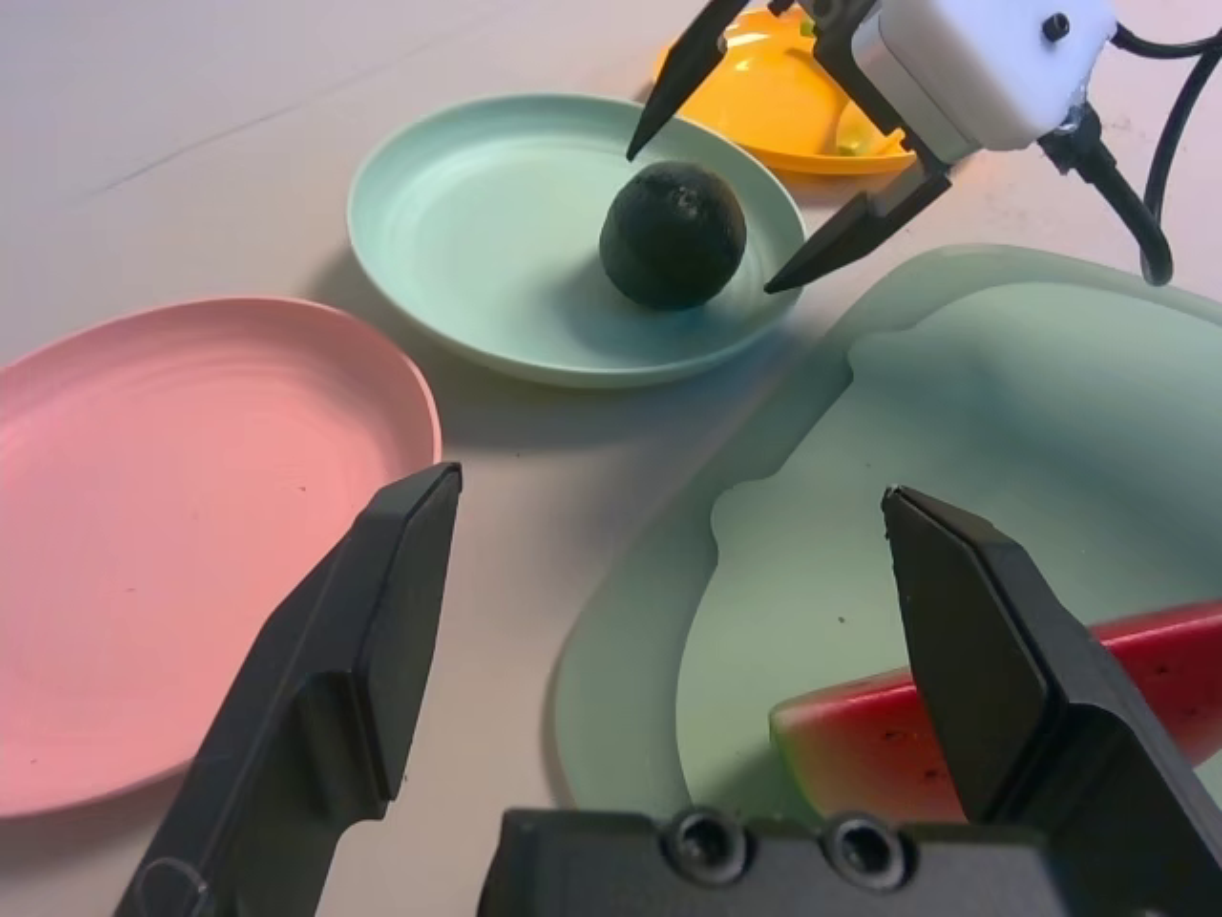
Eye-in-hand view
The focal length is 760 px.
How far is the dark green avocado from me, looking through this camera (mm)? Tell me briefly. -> Along the camera's viewing axis, the dark green avocado is 296 millimetres out.
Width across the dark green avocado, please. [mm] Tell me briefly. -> The dark green avocado is roughly 57 millimetres across.
